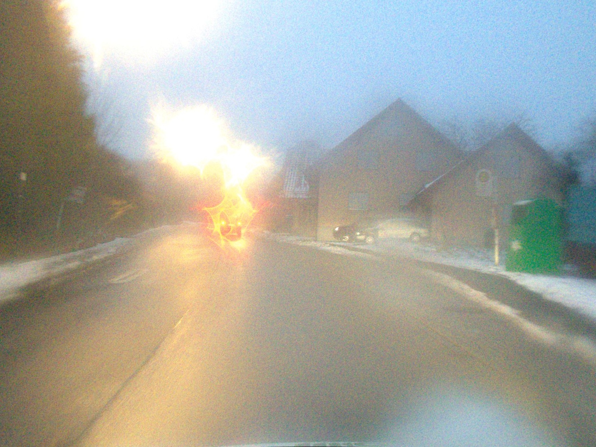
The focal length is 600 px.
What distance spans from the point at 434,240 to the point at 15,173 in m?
23.6

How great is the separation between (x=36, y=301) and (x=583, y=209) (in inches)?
572

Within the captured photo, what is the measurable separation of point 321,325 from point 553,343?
3.18 meters

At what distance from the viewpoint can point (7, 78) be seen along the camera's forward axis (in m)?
16.6

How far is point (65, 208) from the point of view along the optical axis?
82.7 feet

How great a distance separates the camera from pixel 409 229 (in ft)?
117

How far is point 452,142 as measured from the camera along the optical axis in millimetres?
40354

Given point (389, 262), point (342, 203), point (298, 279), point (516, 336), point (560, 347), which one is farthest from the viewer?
point (342, 203)

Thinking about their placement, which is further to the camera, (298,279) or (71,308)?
(298,279)

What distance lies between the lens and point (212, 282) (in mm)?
14759

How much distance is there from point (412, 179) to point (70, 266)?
28476mm

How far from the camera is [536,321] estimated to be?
9.04m

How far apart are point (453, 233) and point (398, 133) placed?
9528mm

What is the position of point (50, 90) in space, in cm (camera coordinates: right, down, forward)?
(-753, -387, 1849)

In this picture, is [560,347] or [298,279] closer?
[560,347]

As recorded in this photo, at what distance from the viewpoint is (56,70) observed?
18.8 metres

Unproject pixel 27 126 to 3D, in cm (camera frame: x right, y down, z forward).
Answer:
(-779, -266, 1749)

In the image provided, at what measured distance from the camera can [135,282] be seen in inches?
569

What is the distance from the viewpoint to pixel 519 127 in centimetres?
3397

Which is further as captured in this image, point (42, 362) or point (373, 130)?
point (373, 130)

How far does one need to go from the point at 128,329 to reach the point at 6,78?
11.6 metres

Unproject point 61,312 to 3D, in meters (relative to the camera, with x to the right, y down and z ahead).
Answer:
(-3.81, 1.36, 9.78)

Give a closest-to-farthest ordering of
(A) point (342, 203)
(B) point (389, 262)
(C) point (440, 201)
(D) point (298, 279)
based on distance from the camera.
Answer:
(D) point (298, 279)
(B) point (389, 262)
(C) point (440, 201)
(A) point (342, 203)
